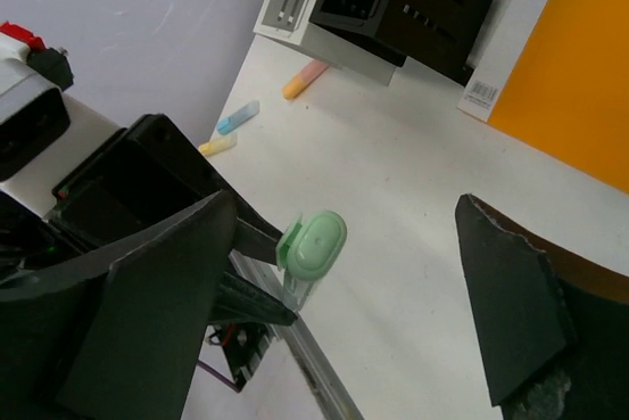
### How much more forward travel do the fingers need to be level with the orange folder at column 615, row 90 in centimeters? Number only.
16.3

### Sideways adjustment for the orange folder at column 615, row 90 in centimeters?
19.2 to the right

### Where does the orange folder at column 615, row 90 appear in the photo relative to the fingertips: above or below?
above

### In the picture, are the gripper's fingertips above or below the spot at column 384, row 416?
above

